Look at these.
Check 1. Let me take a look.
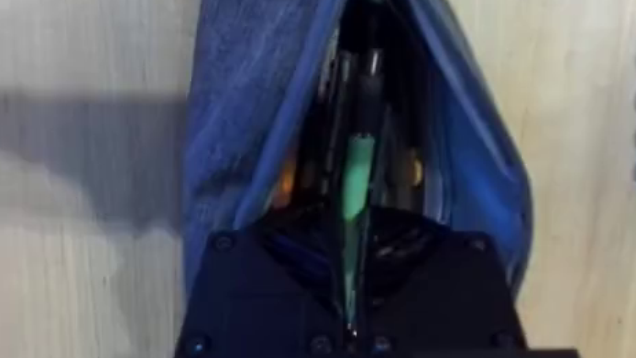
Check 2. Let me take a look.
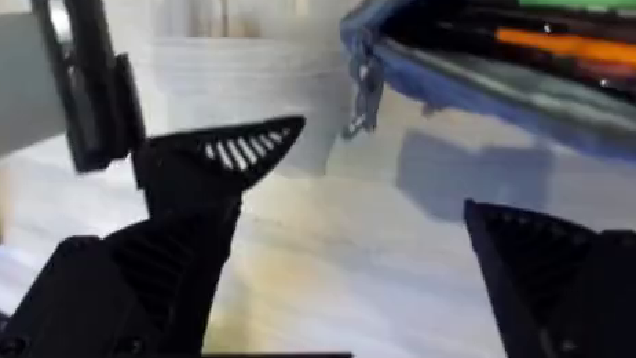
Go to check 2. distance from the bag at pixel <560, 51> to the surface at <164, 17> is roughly 31.5cm
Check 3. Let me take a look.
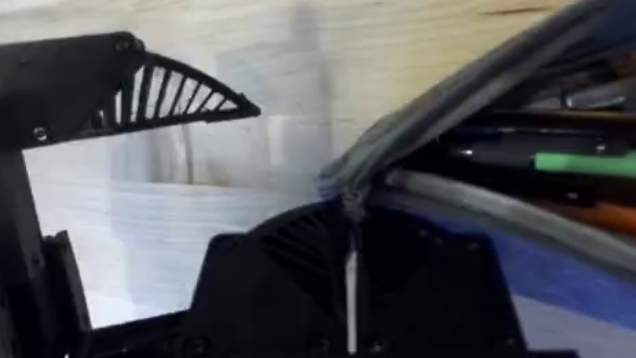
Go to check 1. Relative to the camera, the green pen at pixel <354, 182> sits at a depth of 17.7cm.
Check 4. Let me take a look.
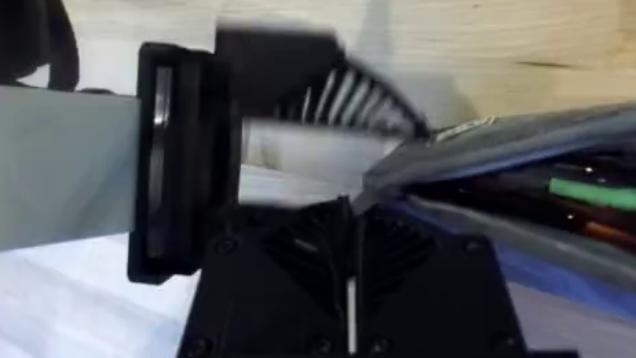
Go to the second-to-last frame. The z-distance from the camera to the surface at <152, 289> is 37.6cm.
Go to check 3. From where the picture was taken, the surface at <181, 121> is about 22.6cm away.
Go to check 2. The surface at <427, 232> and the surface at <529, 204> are 6.8cm apart.
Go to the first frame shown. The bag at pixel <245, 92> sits 19.2cm from the camera.
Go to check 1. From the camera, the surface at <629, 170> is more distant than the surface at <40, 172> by 12.4cm.
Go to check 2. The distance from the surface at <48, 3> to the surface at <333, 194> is 20.5cm.
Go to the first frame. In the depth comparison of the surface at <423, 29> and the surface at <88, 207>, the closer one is the surface at <423, 29>.
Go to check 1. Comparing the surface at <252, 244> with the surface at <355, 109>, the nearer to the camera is the surface at <252, 244>.
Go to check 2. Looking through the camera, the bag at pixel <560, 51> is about 23.2cm away.
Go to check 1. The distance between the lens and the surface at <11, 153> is 21.0cm.
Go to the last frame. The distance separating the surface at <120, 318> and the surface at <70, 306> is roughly 7.0cm.
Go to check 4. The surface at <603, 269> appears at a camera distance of 23.5cm.
